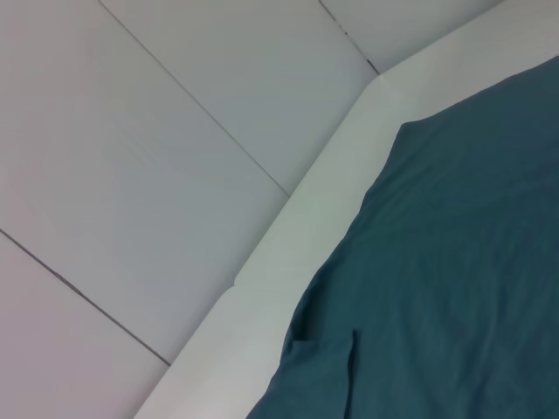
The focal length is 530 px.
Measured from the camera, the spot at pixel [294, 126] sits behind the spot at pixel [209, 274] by 0.147 metres.
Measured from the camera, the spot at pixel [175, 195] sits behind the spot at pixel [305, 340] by 0.335 metres.
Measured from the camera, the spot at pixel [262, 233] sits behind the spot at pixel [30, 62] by 0.190 metres.
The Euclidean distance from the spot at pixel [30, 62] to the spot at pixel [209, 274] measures 0.430 metres.
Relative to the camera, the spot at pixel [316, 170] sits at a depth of 1.003 metres.
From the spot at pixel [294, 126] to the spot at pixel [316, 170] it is 0.117 metres.
